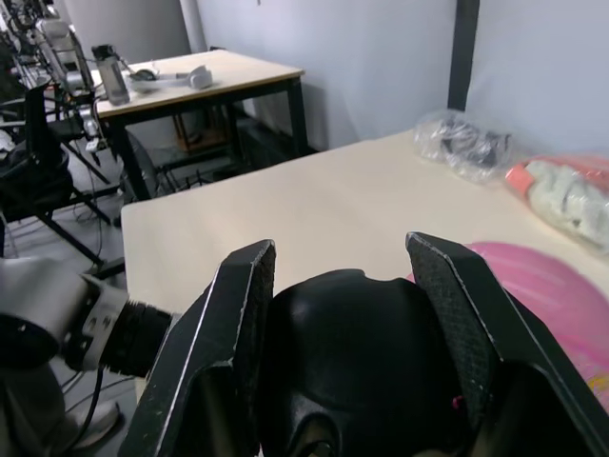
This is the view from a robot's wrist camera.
Camera distance of the bottle @ x=112, y=73? Round it.
Answer: Roughly 135 cm from the viewpoint.
Can you measure point x=496, y=183 to point x=199, y=82? Round it.
Answer: It comes to 122 cm.
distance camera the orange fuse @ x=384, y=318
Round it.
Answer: I don't see the orange fuse anywhere in the frame.
Camera distance of point x=593, y=340? Round it.
Answer: Somewhere near 24 cm.
